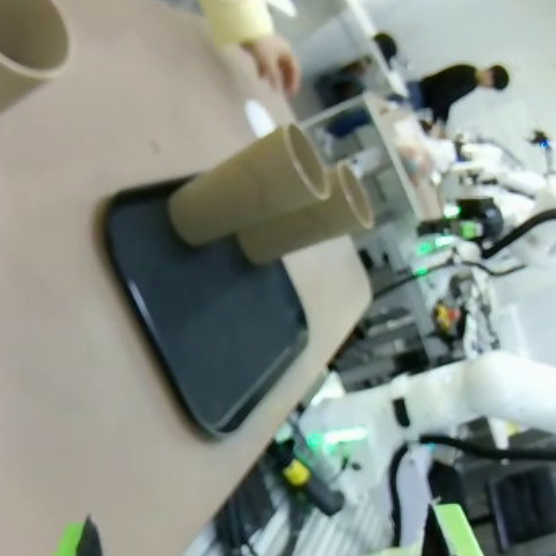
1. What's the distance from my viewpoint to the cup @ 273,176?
roughly 21.8in
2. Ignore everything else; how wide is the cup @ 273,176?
roughly 2.8in
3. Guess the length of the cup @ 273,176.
roughly 6.6in
